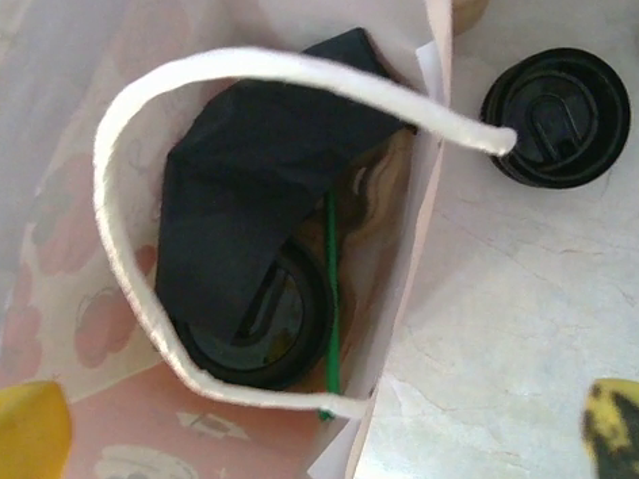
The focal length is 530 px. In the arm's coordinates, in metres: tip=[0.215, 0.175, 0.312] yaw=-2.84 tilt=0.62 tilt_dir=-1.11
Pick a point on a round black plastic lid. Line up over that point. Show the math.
Round black plastic lid: at (562, 98)
Spot straight below the gripper: (372, 316)
Gap right in the picture ≈ 0.133 m
Gap up in the picture ≈ 0.145 m
Picture right, in the arm's axes = (cos(yaw), sin(yaw)) = (cos(-2.84), sin(-2.84)) = (-0.955, -0.297)
Picture up, in the arm's axes = (-sin(yaw), cos(yaw)) = (0.297, -0.955)
Move = gap right * picture right + gap up * picture up = 0.133 * (-0.955, -0.297) + 0.145 * (0.297, -0.955) = (-0.084, -0.178) m
New position = tip + move = (0.215, 0.175) + (-0.084, -0.178) = (0.131, -0.003) m
Length of the move = sqrt((-0.084)^2 + (-0.178)^2) = 0.197 m
Lined up before the move (within 0.02 m)? 0.197 >= 0.02, so no
